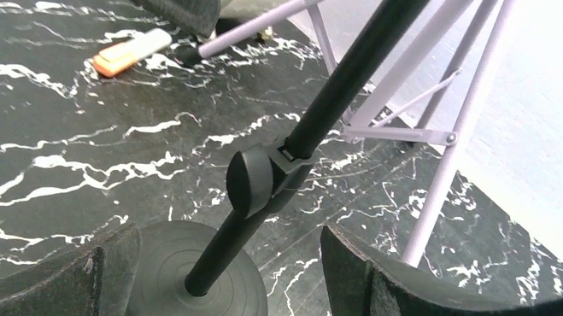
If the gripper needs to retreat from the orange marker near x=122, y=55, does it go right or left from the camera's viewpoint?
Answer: right
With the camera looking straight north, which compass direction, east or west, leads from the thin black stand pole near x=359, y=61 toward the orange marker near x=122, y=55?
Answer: west
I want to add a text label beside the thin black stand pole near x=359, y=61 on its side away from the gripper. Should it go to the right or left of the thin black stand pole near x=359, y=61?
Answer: right
